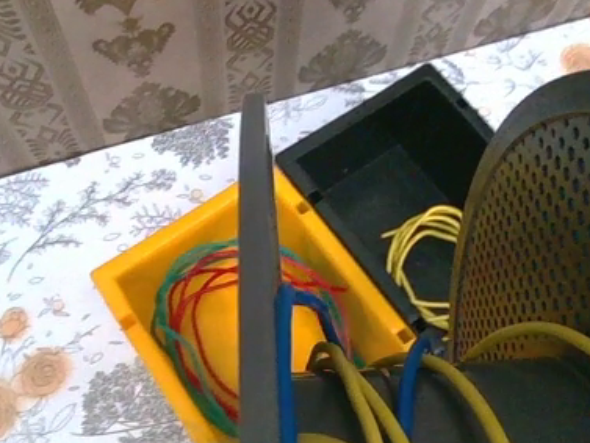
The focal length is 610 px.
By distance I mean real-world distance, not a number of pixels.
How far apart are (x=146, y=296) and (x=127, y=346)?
5.1 centimetres

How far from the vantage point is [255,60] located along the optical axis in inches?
16.15

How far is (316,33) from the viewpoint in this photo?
40.8 centimetres

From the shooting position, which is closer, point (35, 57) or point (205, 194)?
point (35, 57)

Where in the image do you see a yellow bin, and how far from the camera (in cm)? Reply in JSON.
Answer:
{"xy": [143, 270], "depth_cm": 32.8}

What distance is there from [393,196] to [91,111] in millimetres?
213

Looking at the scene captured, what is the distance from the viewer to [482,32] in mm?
480

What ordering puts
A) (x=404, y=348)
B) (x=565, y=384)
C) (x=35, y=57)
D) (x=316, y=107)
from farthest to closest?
(x=316, y=107), (x=35, y=57), (x=404, y=348), (x=565, y=384)

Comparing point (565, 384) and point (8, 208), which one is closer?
point (565, 384)

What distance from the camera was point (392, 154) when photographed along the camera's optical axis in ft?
1.463

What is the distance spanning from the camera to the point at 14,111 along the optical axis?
368 mm

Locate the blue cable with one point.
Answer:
(285,371)

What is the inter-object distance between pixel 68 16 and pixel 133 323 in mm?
166

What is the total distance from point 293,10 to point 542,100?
0.895ft

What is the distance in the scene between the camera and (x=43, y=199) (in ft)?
1.359

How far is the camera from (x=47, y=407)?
36.0 centimetres

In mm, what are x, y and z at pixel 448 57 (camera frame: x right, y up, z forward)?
(119, 128, 490)

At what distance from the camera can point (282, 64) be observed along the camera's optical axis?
42.6 cm

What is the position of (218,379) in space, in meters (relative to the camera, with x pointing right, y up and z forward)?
(-0.047, -0.097, 0.370)
